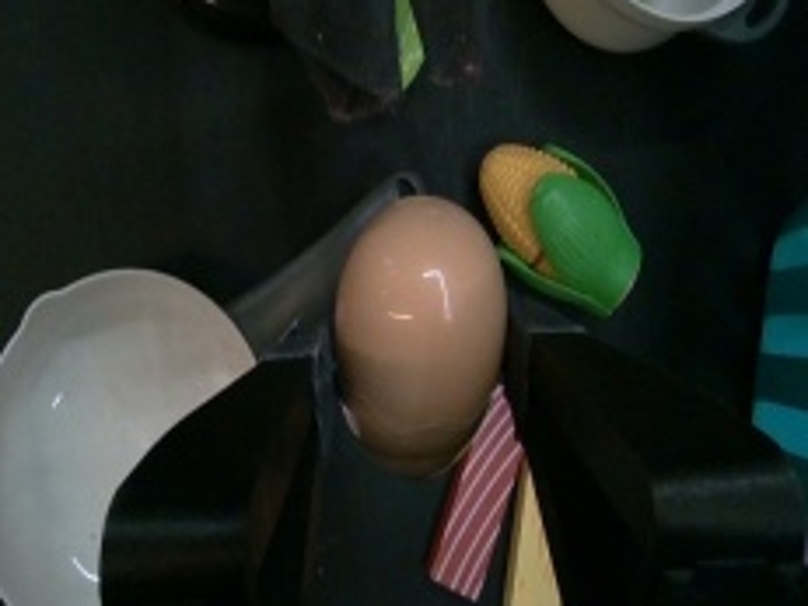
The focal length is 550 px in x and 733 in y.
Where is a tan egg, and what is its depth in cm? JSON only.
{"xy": [417, 320], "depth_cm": 11.2}
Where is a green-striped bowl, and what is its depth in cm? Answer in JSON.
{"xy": [802, 338], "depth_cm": 27.2}
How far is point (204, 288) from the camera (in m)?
0.261
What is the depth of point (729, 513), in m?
0.071
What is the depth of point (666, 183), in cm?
30.6
